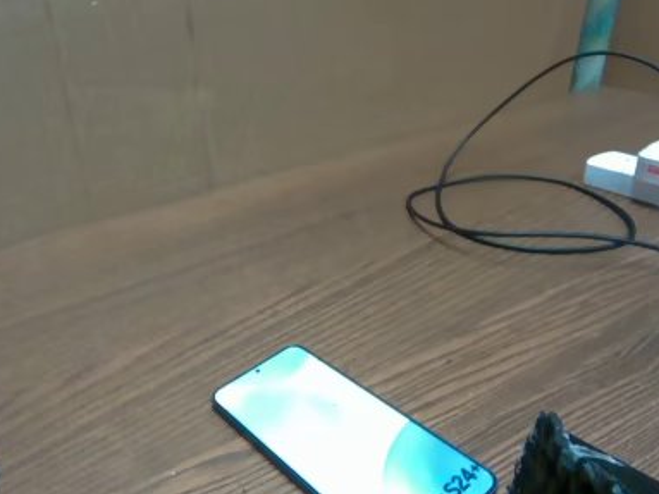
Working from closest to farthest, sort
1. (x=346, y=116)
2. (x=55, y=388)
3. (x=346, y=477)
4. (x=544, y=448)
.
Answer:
(x=544, y=448) → (x=346, y=477) → (x=55, y=388) → (x=346, y=116)

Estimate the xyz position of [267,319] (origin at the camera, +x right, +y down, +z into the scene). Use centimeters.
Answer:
(-4.8, 5.5, 42.6)

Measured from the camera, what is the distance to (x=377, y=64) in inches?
29.56

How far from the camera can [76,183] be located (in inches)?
22.55

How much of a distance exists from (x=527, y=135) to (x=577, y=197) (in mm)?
214

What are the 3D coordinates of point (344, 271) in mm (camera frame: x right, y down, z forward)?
(12, 21, 488)

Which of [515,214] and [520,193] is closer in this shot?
[515,214]

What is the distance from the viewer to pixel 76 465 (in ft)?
0.99

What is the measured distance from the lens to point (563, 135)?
795 millimetres

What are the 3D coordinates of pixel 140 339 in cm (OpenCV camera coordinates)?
(-14.2, 7.0, 40.5)

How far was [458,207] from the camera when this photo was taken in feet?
1.96

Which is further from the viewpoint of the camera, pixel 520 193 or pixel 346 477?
pixel 520 193

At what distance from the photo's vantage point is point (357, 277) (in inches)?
18.84

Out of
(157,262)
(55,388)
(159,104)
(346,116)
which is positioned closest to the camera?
(55,388)

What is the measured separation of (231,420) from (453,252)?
0.885 feet

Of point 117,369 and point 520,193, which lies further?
point 520,193

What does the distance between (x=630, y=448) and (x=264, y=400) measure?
20.3cm

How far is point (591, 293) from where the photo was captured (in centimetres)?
45.3

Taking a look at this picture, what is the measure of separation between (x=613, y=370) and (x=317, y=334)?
0.19m

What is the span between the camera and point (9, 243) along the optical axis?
551 millimetres

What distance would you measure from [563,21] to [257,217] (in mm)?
651

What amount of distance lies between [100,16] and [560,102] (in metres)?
0.72

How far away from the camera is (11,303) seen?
452 mm
